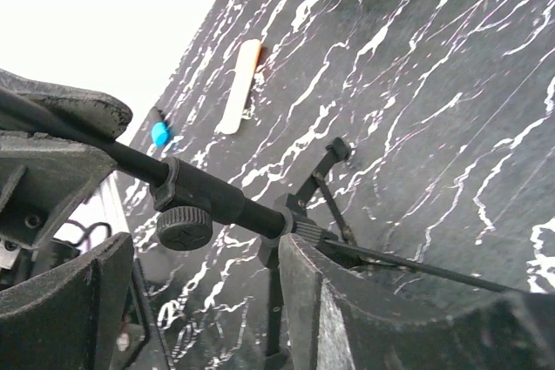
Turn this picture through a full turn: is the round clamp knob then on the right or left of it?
left
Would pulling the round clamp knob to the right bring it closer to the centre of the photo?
yes
